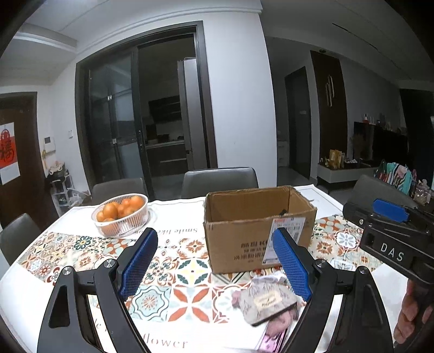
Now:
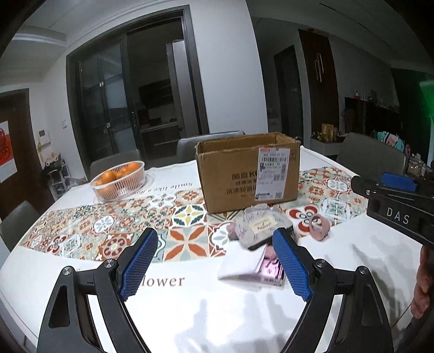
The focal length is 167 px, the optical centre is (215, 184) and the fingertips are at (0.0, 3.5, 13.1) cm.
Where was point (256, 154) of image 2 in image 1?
[269, 225]
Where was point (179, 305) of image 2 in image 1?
out of view
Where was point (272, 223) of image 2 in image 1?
[277, 299]
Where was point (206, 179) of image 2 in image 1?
[213, 247]
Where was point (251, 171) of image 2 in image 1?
[262, 240]
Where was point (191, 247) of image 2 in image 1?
[194, 311]
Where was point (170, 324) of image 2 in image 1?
out of view
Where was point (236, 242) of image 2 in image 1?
[239, 310]
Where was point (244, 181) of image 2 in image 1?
[253, 249]
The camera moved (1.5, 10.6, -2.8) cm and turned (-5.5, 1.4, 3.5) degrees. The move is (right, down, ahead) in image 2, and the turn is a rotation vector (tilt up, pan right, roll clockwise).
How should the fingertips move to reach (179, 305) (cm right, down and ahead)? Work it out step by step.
In image 1: out of view, so can't triangulate
Depth ≈ 20.3 cm
Right of the camera ≈ -5.4 cm
Down from the camera ≈ 18.4 cm
Offset = (right, down, depth) - fingertips = (-5.4, 18.4, 20.3) - (0.0, 3.5, 13.1) = (-5.4, 14.9, 7.2) cm
If I closed now, would that point be between the fingertips? no
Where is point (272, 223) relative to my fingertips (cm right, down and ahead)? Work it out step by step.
In image 1: (277, 299)
Lens distortion: too large to triangulate
Depth ≈ 28.1 cm
Right of the camera ≈ 10.3 cm
Down from the camera ≈ 6.9 cm
Offset = (right, down, depth) - fingertips = (10.3, 6.9, 28.1) - (0.0, 3.5, 13.1) = (10.3, 3.4, 15.0) cm
If I closed now, would that point be between the fingertips? no
